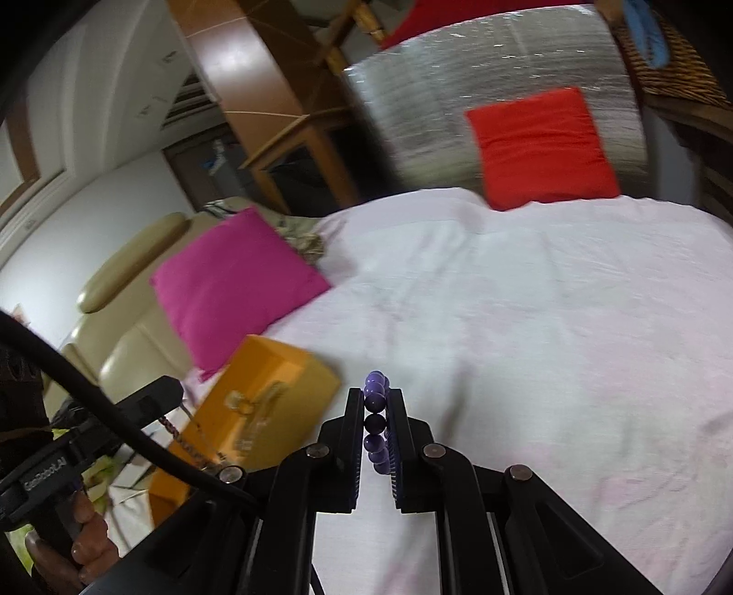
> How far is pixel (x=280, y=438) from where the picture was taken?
About 11.3 in
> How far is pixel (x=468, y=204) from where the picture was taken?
About 23.2 in
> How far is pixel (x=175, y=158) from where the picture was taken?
About 122.6 in
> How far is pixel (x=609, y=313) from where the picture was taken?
About 9.2 in
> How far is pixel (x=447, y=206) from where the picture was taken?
About 23.2 in
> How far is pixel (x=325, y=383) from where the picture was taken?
About 13.1 in
